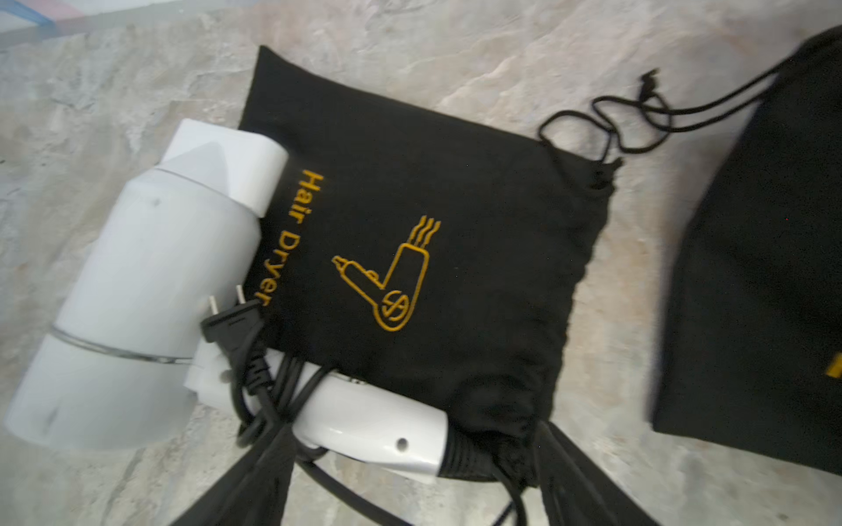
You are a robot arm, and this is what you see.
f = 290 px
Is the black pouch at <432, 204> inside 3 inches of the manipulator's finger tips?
no
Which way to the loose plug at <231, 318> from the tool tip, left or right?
left
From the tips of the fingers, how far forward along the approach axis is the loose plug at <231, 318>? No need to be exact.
2 inches
